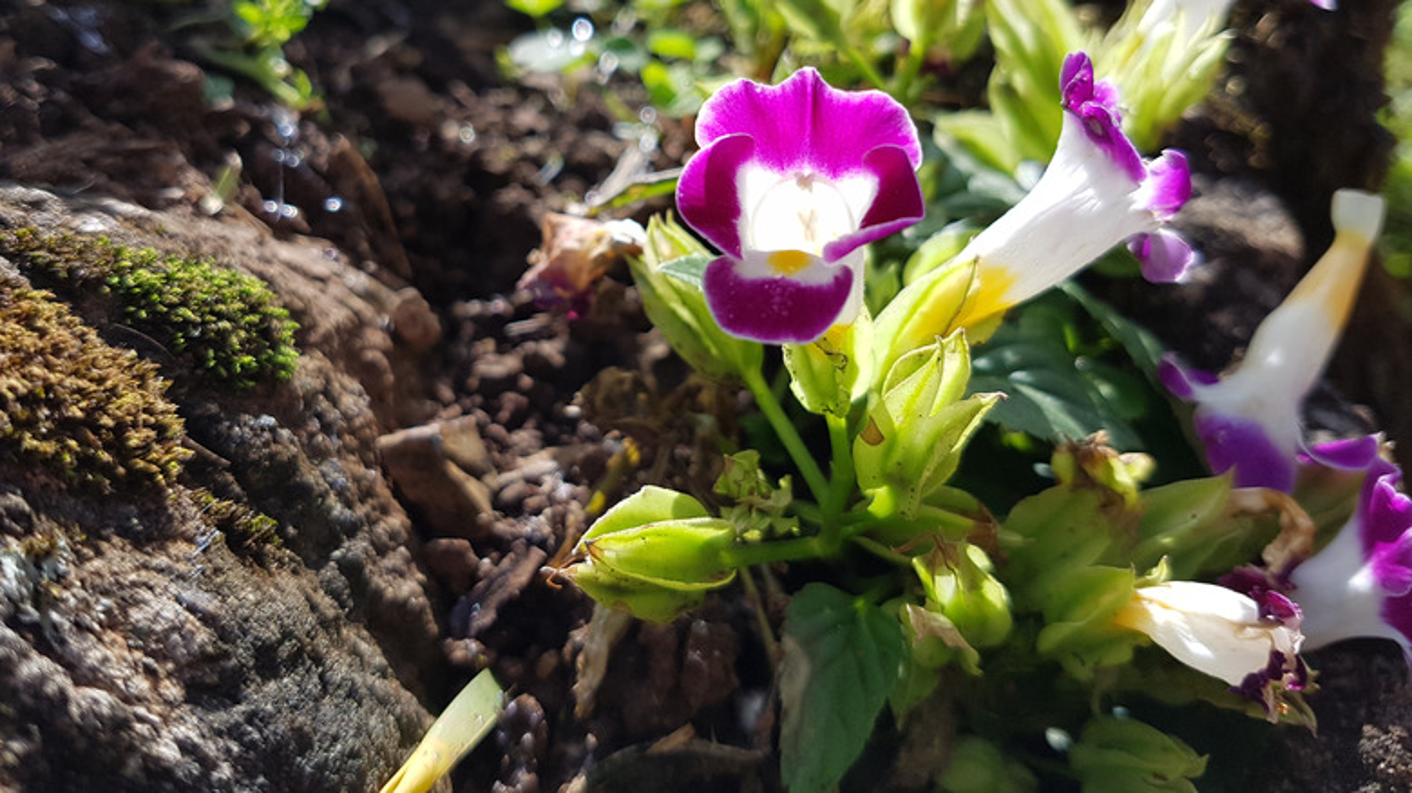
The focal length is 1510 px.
The purple and white flower at column 1282, row 361 — depth? No need to be exact.
=> ~165 mm
From the camera, how far is the green calyx at column 918, row 426? No need to be exact.
=> ~142 mm
closest to cam between the rock at column 435, row 480 and the flower petal at column 808, row 124?
=> The flower petal
